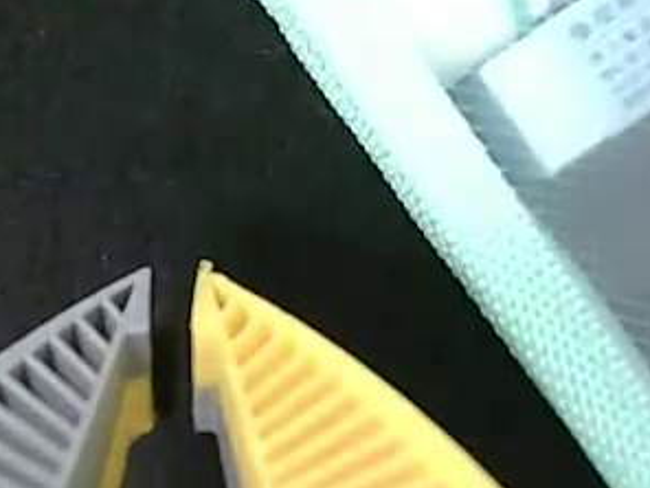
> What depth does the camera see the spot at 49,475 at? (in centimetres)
roughly 9.5 cm
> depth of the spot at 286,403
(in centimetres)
roughly 10.8 cm
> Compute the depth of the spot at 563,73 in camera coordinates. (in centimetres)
roughly 14.4 cm
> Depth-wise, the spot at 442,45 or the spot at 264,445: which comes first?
the spot at 264,445
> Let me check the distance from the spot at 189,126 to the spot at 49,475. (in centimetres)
roughly 7.0 cm
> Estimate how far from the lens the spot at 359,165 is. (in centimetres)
roughly 15.4 cm
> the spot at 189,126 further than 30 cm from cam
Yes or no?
no
